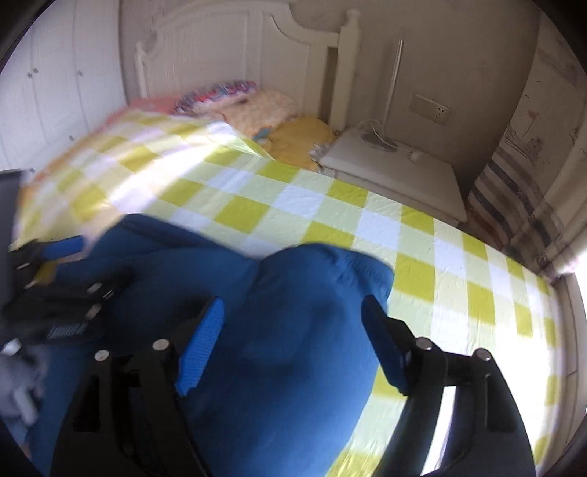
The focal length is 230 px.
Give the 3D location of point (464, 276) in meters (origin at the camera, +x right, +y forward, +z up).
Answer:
(0.217, 0.226, -0.043)

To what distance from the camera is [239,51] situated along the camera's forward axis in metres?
0.786

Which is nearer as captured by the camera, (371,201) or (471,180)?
(371,201)

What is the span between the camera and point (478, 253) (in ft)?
0.826

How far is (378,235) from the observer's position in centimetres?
26.3

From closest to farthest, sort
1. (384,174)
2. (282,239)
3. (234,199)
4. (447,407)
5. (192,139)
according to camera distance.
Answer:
(447,407)
(282,239)
(234,199)
(192,139)
(384,174)

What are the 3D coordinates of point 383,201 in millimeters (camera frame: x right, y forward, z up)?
(130, 305, 59)

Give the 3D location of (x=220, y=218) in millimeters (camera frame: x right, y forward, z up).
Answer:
(-89, 269, 30)

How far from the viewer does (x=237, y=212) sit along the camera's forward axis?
0.276 metres

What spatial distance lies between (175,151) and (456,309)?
1.519 ft

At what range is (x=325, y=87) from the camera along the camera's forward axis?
2.603ft

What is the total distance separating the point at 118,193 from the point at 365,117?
927 millimetres

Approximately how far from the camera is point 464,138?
67.1cm

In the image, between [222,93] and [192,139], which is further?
[222,93]

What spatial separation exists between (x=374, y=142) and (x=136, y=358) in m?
0.921

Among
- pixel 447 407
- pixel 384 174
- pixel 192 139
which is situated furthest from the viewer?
pixel 384 174

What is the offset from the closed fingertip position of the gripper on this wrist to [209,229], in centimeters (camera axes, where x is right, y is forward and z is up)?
(-10.0, 12.7, 5.2)

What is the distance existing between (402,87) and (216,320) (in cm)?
98.4

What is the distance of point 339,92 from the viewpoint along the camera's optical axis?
77.6 centimetres

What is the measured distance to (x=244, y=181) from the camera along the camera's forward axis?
1.046 ft

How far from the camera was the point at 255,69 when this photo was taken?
83.8cm

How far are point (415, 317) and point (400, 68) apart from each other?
0.916 meters

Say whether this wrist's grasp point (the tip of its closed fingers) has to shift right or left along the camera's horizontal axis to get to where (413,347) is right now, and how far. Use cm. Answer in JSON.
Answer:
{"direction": "right", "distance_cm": 4.4}

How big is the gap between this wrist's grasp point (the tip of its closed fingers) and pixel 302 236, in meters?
0.133

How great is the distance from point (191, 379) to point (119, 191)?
320 mm

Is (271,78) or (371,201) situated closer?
(371,201)

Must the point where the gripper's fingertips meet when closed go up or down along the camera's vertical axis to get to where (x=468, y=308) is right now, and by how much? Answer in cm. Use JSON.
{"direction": "down", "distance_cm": 4.0}
